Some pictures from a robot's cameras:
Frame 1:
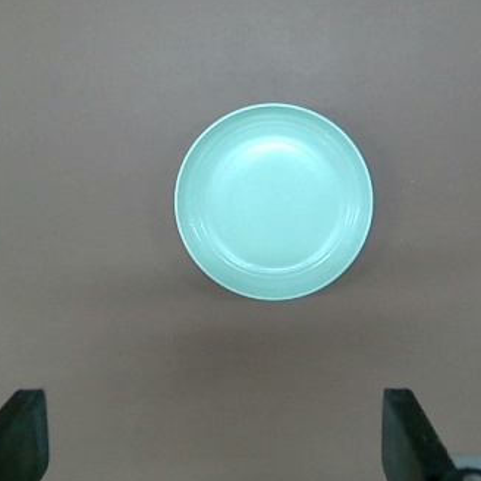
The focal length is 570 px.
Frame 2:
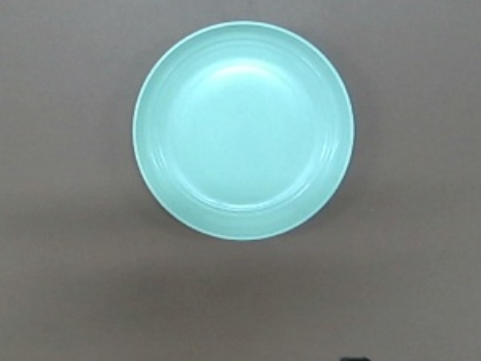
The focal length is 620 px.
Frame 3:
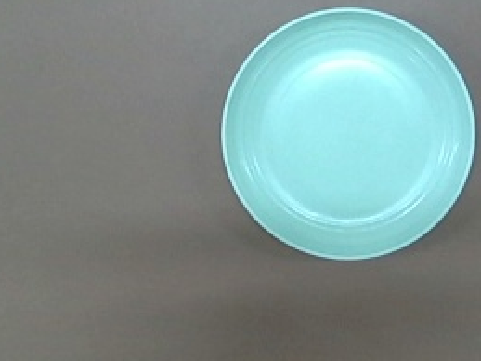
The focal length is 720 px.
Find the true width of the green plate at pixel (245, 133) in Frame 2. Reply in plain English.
19.7 cm, roughly.
